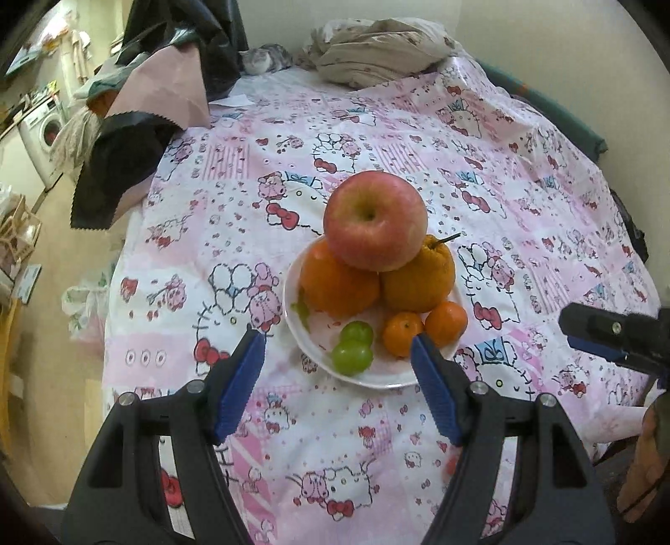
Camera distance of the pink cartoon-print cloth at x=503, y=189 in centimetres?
Roughly 44.1 cm.
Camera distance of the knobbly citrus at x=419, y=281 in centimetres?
Roughly 22.9 cm.
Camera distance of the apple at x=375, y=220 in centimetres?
Roughly 18.2 cm.
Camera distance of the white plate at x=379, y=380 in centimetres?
Roughly 21.2 cm.
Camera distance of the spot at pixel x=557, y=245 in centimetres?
Roughly 35.9 cm.
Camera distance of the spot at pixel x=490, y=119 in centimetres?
Roughly 54.6 cm.
